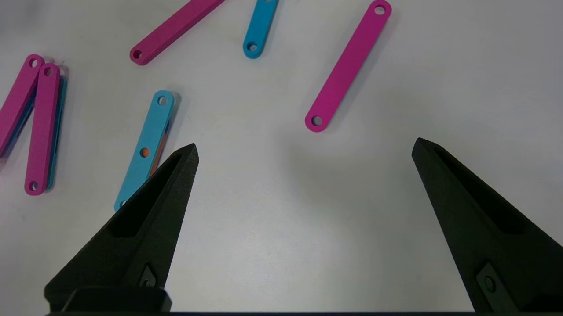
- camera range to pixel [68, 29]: 29.5 cm.
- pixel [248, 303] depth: 24.1 cm.
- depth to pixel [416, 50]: 25.0 cm.
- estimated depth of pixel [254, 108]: 26.2 cm.
